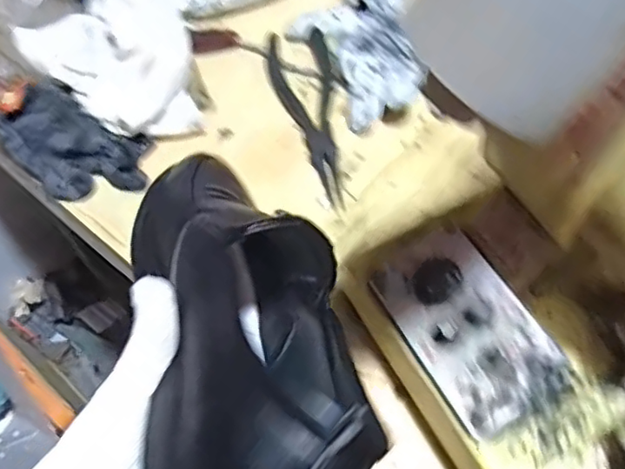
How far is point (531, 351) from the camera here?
1.137 feet

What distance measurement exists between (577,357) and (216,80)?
38.8cm

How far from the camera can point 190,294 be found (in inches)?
12.15

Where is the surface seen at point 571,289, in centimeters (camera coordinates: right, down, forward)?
(16.3, 3.5, 39.7)

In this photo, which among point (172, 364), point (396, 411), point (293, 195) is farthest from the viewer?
point (293, 195)

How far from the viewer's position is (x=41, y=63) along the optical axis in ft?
1.829

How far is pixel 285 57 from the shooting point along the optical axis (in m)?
0.594

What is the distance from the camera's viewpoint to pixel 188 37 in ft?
1.902

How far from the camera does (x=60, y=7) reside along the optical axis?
0.619 metres

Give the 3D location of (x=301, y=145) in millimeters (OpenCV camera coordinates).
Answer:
(-10, -76, 539)

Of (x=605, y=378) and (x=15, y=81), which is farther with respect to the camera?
(x=15, y=81)

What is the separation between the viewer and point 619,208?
0.280 m

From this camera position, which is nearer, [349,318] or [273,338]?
[273,338]

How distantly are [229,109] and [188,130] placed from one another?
1.86 inches

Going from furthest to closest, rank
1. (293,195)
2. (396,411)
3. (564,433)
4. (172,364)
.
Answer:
1. (293,195)
2. (396,411)
3. (564,433)
4. (172,364)

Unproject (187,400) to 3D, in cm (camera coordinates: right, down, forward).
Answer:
(-5.4, 7.2, 27.1)

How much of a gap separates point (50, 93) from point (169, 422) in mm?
366

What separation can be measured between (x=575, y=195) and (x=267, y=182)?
27.1 centimetres

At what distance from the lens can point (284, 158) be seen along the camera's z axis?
52.8 cm

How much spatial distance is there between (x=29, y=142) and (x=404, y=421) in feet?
1.238

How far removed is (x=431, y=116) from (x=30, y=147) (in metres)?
0.343

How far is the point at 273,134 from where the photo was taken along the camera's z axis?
550mm
